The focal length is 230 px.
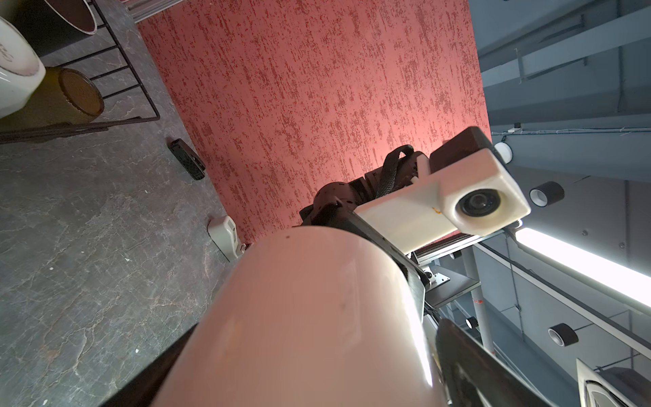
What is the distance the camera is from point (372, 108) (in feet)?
2.497

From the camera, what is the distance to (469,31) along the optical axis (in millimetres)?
724

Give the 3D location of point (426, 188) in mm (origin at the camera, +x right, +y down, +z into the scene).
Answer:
(58, -7, 128)

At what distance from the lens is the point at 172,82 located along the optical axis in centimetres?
70.2

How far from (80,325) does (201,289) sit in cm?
23.2

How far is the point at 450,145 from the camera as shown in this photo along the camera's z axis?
13.4 centimetres

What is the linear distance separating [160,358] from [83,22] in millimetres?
404

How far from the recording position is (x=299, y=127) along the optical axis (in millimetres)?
758

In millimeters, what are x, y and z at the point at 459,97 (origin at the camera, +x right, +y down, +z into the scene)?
(459, -328, 770)

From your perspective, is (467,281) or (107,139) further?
(467,281)

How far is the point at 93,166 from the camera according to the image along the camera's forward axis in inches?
14.13

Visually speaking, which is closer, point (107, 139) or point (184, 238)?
point (107, 139)

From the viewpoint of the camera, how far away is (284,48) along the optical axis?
702mm

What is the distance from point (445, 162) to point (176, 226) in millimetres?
536

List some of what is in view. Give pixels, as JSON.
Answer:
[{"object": "olive-brown glass", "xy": [75, 93]}]

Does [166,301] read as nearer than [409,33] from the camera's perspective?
Yes

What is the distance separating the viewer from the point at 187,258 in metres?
0.493

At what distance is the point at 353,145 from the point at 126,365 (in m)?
0.717
